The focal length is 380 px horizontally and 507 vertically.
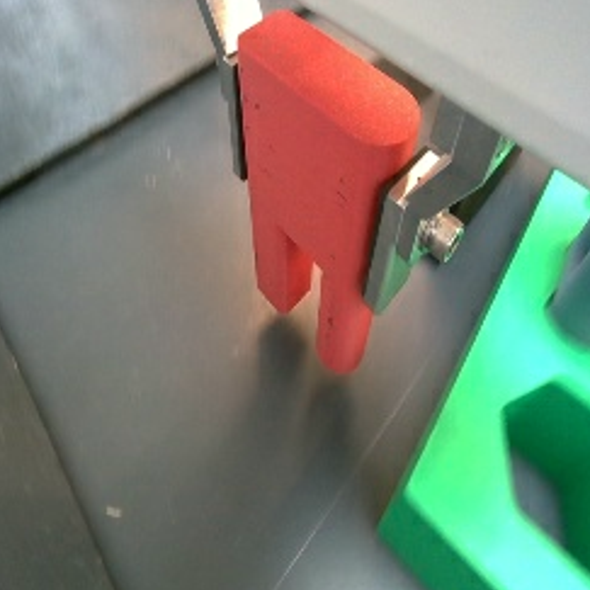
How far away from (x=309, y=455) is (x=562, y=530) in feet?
0.37

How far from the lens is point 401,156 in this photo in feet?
0.36

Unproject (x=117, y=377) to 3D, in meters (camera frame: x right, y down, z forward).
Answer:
(-0.092, 0.032, 0.196)

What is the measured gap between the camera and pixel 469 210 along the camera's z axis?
0.23m

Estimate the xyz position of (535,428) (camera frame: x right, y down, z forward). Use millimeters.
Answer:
(106, 44, 168)

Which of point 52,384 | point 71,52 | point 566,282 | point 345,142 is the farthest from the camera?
point 71,52

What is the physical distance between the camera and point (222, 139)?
0.29 meters

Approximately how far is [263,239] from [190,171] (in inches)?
4.68

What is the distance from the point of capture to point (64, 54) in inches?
10.33

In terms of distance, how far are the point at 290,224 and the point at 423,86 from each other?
21.6 cm

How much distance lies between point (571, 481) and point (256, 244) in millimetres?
162

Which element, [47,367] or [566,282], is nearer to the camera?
[566,282]

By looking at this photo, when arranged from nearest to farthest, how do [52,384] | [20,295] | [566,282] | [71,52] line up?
1. [566,282]
2. [52,384]
3. [20,295]
4. [71,52]

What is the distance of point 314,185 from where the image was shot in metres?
0.13

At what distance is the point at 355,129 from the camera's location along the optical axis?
0.357 feet

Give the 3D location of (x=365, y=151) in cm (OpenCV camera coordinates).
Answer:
(2.0, -3.1, 10.9)

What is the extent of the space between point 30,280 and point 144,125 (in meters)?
0.12

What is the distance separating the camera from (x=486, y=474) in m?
0.13

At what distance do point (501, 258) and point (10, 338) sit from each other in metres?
0.29

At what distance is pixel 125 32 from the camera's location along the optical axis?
11.15 inches

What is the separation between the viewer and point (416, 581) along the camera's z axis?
160 millimetres

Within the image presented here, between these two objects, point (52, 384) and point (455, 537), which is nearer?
point (455, 537)

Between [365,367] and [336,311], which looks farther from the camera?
[365,367]
